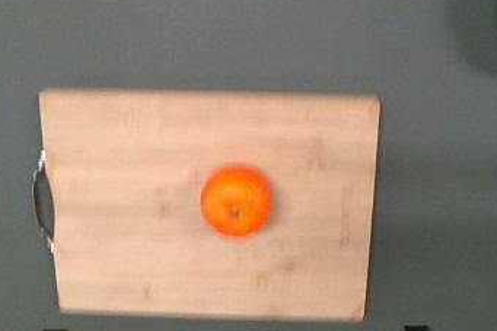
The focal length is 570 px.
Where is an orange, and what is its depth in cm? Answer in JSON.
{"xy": [235, 201], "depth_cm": 51.6}
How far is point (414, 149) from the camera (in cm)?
56.7
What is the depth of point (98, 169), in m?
0.567
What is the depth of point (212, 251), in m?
0.588
